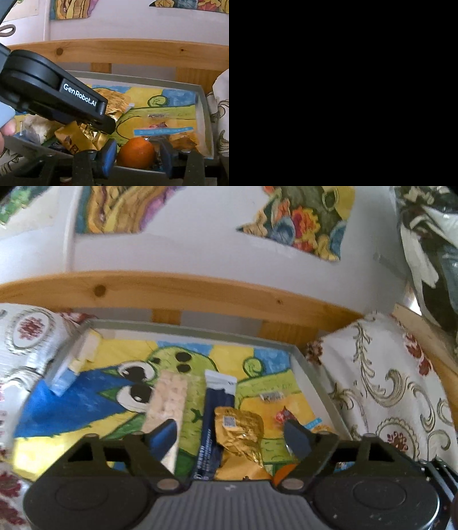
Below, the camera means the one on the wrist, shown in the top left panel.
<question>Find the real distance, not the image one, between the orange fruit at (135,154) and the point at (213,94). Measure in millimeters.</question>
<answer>198 mm.</answer>
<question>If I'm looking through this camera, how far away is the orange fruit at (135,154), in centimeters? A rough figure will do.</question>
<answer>14 cm.</answer>
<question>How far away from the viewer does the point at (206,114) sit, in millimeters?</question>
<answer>237 mm.</answer>
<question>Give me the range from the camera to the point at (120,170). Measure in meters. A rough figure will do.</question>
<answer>0.14 m.</answer>
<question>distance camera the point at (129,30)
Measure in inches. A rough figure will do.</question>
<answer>18 in.</answer>
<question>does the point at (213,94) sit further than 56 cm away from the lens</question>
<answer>No.</answer>
